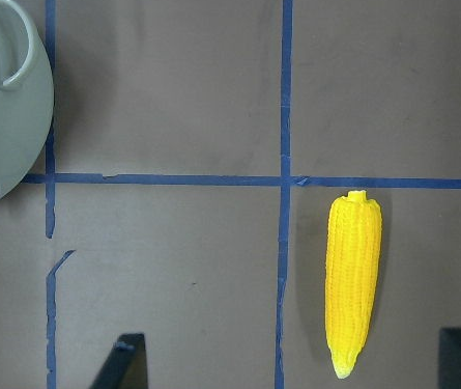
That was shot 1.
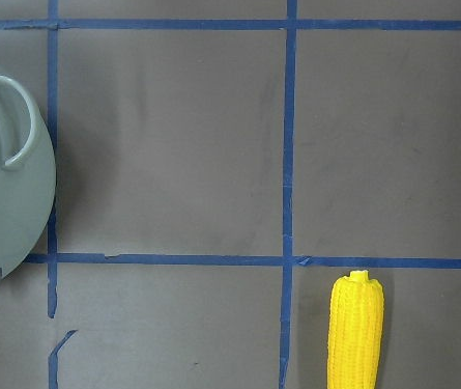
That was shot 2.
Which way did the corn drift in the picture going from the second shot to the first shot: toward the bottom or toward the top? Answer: toward the top
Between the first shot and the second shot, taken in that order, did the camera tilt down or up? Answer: up
